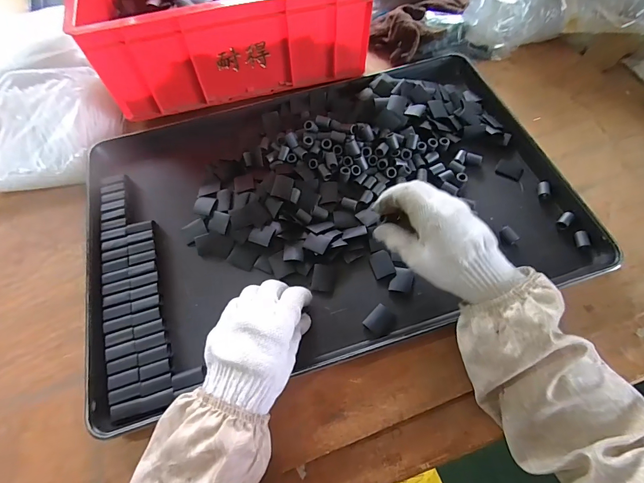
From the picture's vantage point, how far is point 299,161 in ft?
1.586

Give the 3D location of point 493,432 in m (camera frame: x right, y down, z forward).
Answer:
(0.170, 0.189, 0.348)

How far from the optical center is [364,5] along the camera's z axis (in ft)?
1.628

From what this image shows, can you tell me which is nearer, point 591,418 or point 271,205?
point 591,418

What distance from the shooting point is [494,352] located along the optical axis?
301 mm

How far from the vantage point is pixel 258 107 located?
52.7 centimetres

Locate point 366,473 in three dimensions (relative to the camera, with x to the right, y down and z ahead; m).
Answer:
(0.043, 0.225, 0.341)

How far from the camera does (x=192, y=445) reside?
273 millimetres

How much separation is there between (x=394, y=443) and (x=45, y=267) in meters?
0.468

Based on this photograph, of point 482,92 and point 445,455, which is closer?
point 445,455

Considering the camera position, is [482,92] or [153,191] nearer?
[153,191]

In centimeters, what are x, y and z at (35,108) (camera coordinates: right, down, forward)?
(-42.2, -19.6, 51.8)

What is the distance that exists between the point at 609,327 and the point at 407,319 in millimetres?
222

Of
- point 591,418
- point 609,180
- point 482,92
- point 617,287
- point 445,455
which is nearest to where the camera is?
point 591,418

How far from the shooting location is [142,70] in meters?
0.484

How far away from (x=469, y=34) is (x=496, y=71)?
8.3cm

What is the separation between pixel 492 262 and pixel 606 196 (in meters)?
0.265

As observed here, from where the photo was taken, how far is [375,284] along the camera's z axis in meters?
0.414

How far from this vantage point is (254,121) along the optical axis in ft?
1.726

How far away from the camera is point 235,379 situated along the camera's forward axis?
0.987ft

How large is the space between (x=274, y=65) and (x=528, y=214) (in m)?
0.417

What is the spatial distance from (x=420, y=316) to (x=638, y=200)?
33.0cm

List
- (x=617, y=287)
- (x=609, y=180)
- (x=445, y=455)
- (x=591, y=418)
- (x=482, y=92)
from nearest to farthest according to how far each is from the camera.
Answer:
(x=591, y=418), (x=445, y=455), (x=617, y=287), (x=609, y=180), (x=482, y=92)
